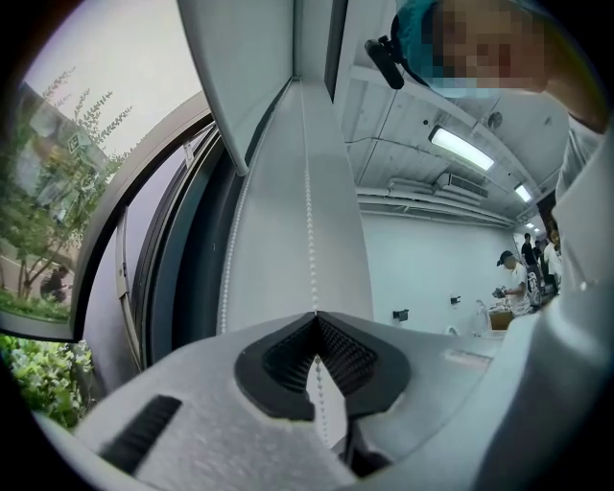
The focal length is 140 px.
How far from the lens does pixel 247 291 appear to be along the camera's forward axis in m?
0.202

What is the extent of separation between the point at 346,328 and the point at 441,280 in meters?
2.643

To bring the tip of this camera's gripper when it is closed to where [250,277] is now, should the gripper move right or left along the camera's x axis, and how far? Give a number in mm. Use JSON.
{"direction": "left", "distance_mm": 97}

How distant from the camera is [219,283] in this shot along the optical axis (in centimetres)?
19.5

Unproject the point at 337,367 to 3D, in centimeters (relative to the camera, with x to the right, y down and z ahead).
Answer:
(1.9, 8.1, 7.8)

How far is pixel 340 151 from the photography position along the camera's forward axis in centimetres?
31.6

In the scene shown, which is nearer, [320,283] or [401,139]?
[320,283]

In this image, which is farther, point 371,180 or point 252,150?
point 371,180

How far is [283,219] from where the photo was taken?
24.7 cm

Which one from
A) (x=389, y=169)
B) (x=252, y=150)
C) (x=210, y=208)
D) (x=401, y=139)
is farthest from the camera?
(x=389, y=169)

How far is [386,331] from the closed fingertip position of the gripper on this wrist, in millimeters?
54

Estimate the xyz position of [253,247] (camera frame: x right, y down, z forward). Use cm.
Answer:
(-9.0, 0.4, 22.6)

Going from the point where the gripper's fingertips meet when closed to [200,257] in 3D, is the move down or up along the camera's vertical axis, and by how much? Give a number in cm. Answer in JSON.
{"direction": "up", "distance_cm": 3.6}

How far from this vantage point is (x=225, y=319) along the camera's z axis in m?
0.184

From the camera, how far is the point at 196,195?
0.176 meters

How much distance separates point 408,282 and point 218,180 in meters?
2.215

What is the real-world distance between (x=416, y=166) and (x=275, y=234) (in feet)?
7.425

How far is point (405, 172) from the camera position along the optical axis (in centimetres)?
167.3

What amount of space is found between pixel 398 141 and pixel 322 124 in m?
1.561

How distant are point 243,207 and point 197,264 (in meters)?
0.129

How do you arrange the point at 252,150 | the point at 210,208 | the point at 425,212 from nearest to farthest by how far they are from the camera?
the point at 210,208
the point at 252,150
the point at 425,212

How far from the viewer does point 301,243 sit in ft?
0.761

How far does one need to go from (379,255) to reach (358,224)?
182.5 centimetres

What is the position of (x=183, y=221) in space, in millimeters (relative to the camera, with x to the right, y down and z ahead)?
(-168, -33, 157)

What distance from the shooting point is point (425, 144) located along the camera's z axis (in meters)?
1.231

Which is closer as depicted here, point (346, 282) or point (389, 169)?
point (346, 282)

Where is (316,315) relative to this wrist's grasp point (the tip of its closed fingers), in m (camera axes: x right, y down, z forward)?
(-0.003, -0.001, -0.008)
